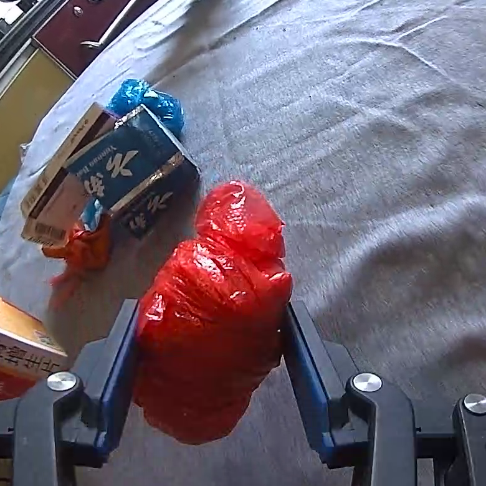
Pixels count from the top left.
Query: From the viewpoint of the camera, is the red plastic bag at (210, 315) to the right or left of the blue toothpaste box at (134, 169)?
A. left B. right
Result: B
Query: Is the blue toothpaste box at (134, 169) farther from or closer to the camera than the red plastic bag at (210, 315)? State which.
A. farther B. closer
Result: A
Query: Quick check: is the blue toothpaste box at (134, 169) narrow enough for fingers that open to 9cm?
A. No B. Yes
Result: B
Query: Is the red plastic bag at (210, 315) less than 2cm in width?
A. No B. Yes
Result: A
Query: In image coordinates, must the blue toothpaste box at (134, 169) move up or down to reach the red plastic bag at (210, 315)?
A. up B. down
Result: B
